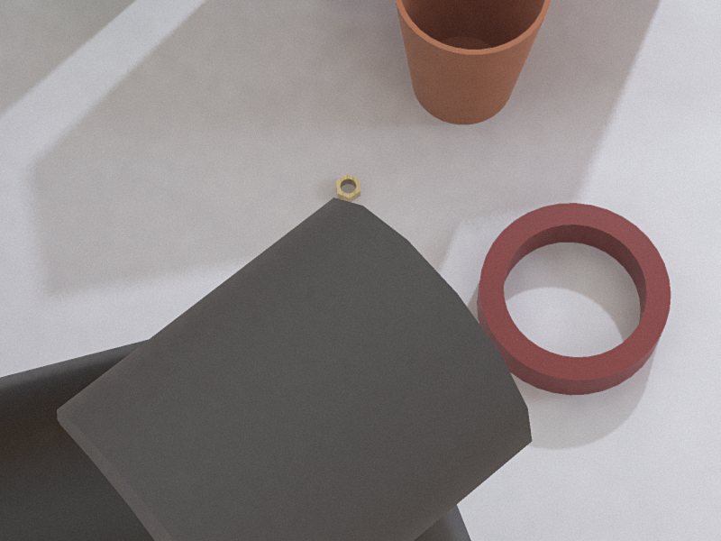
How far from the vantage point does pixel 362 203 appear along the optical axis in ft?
3.356

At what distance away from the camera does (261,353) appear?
1.801ft

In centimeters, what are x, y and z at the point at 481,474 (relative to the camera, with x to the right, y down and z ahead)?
(3.8, 6.5, 58.2)

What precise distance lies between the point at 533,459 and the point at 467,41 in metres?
0.250

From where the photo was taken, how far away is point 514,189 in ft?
3.366

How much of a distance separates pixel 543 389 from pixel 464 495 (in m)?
0.402

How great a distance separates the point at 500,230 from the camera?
3.335ft

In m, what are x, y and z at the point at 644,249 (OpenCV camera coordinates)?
(0.152, -0.011, 0.986)

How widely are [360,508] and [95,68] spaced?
0.560m

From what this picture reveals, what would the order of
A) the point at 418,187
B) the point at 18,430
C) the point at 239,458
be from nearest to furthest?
1. the point at 239,458
2. the point at 18,430
3. the point at 418,187

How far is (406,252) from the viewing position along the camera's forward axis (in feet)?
1.841

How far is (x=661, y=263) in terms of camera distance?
0.983 m

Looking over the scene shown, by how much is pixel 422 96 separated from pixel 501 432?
0.483 meters

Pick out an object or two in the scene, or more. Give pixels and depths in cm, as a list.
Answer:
- nut [351, 181]: 102.4 cm

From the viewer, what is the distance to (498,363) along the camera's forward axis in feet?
1.838

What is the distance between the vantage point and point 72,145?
3.401ft

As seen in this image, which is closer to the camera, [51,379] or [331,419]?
[331,419]

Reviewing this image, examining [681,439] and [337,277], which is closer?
[337,277]
